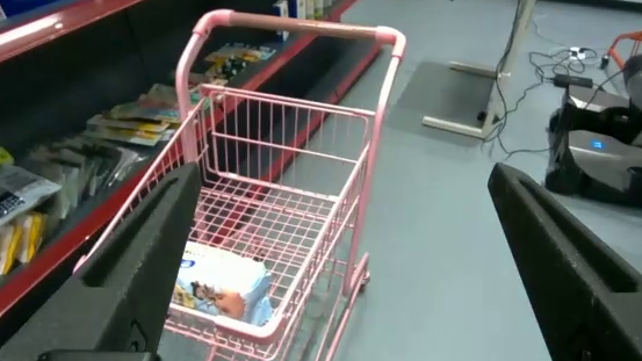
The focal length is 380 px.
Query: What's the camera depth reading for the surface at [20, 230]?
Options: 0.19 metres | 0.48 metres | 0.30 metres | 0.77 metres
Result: 0.77 metres
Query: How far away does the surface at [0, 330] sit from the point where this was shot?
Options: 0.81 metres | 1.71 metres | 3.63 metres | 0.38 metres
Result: 0.81 metres
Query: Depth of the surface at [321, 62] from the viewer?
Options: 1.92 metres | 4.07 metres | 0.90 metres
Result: 1.92 metres
